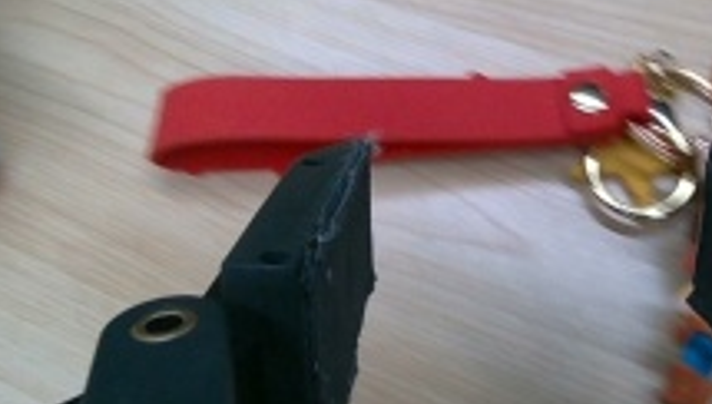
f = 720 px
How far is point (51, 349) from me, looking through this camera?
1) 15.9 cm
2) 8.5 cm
1
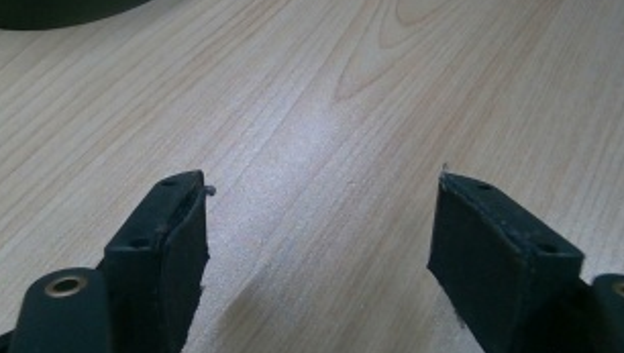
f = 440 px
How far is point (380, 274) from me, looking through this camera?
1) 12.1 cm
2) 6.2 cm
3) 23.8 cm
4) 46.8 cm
1
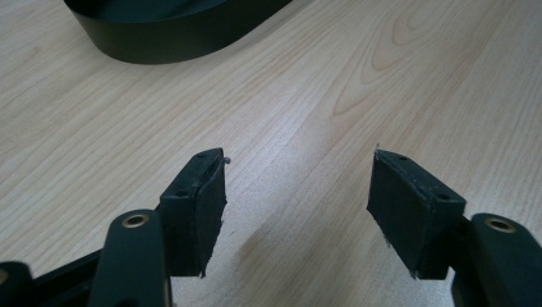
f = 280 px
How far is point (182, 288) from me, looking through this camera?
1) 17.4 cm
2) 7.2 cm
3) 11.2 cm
3
